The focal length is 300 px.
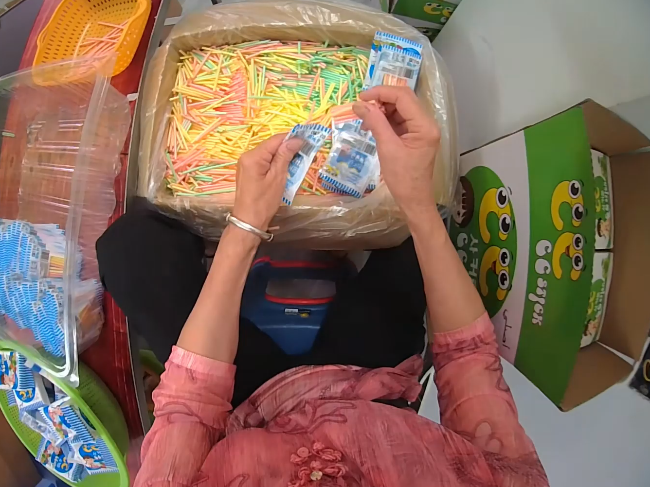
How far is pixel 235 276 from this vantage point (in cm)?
32.4

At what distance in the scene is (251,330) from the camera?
0.452m

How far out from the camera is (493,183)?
1.266 ft

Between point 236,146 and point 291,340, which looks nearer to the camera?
point 236,146

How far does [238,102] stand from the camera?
0.419 m

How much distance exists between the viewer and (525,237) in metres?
0.315

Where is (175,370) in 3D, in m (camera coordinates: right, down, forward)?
(-0.163, 0.145, 0.286)

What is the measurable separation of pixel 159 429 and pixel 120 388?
0.273 metres

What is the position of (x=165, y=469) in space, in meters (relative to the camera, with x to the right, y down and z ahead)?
(-0.134, 0.209, 0.187)

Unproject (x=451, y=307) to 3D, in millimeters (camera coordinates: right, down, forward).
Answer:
(150, 73, 324)

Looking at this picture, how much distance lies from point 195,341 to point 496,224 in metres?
0.420

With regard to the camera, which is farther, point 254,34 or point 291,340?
point 291,340

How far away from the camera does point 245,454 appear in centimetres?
23.0

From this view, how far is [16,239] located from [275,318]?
1.655ft

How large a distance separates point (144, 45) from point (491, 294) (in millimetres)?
657

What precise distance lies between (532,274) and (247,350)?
409mm

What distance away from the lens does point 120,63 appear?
1.011 ft

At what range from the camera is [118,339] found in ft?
1.320

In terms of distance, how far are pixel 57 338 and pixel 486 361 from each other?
562 millimetres

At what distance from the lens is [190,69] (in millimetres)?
376
